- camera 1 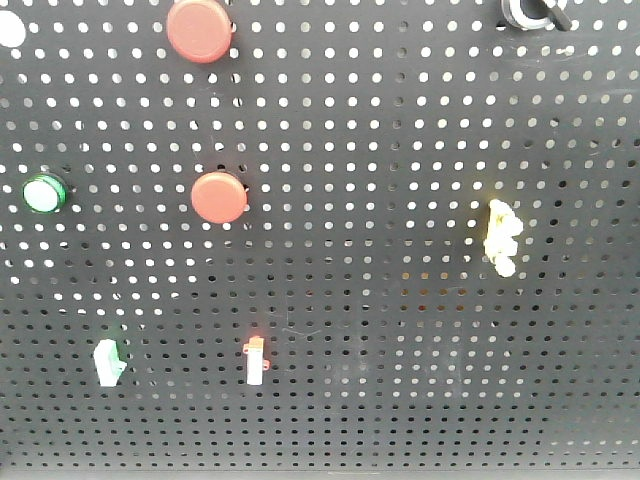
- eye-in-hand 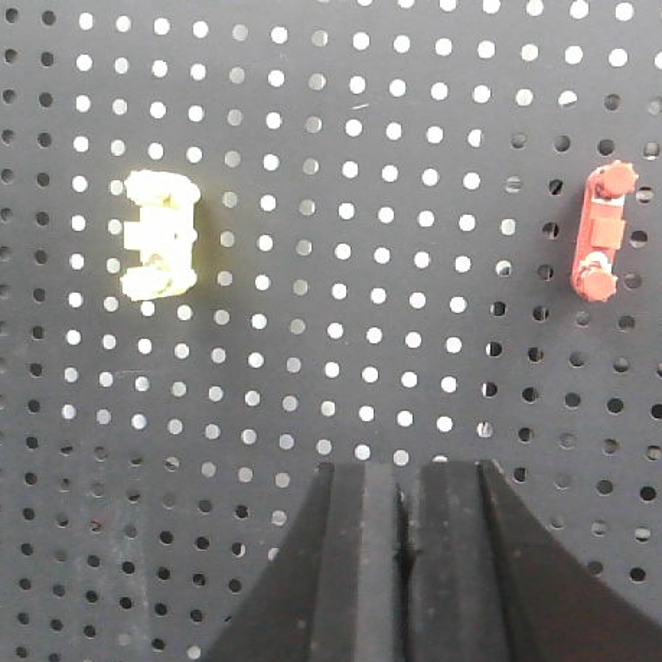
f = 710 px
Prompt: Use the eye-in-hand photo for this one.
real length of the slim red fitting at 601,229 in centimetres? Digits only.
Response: 4.9

